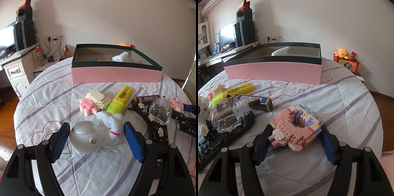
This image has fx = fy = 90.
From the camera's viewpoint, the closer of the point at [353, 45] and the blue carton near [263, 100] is the blue carton near [263, 100].
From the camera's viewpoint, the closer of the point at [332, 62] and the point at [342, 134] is the point at [342, 134].
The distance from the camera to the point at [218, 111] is 9.3 cm.
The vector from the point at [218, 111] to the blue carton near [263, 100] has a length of 7.1 cm.
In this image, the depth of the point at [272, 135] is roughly 9.0 cm.
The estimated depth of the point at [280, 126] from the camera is 9.6 cm.
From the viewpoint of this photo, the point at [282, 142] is 8.4 cm away.
